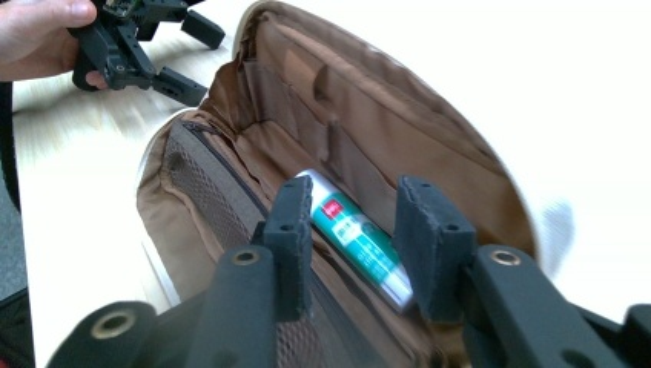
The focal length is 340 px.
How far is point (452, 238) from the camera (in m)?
0.072
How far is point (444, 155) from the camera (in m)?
0.124
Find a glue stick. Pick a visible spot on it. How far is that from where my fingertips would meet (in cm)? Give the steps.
Where the fingertips would meet: pixel (351, 203), depth ≈ 11.2 cm
Glue stick: pixel (349, 229), depth ≈ 17.4 cm
Ahead = object depth - fingertip depth = 17.4 - 11.2 = 6.2 cm
Right of the fingertips ≈ 0.4 cm
Down from the fingertips ≈ 1.7 cm
Total distance = √(ahead² + right² + down²) = √(6.2² + 0.4² + 1.7²) = 6.4 cm
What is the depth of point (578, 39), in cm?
30.9
